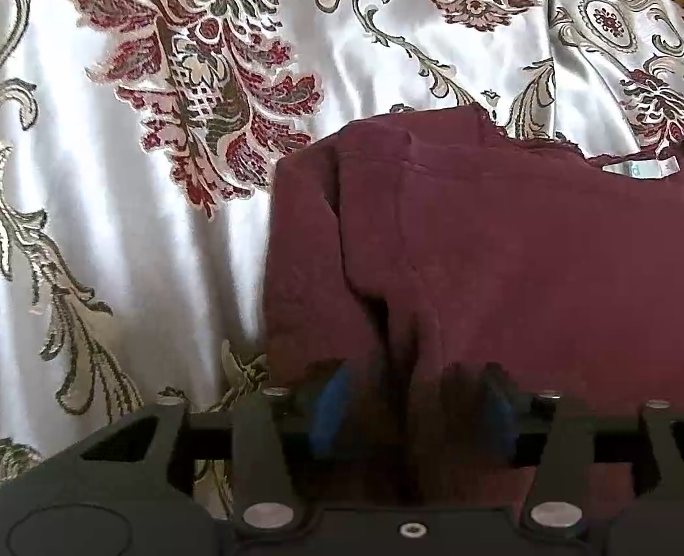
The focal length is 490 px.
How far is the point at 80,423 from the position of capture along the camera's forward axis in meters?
0.142

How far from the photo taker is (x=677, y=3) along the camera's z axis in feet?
1.362

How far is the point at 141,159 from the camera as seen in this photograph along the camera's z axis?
0.594 ft

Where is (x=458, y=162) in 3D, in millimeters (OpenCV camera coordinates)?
(54, -54, 222)

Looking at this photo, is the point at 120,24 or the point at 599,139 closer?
the point at 120,24

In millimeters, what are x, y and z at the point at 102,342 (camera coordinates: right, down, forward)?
(-85, 23, 157)

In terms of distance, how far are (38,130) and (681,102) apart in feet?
1.428

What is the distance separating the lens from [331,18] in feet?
1.019

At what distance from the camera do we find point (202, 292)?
0.181 meters

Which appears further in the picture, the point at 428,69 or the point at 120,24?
the point at 428,69

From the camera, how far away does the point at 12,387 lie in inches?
5.37

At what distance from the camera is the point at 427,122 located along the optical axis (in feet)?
0.873

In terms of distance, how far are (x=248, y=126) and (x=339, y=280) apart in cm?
11.4

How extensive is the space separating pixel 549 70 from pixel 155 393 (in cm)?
32.7

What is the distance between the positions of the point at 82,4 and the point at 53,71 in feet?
0.141

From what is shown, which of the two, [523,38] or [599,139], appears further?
[523,38]

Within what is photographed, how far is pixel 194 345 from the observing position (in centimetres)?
17.2
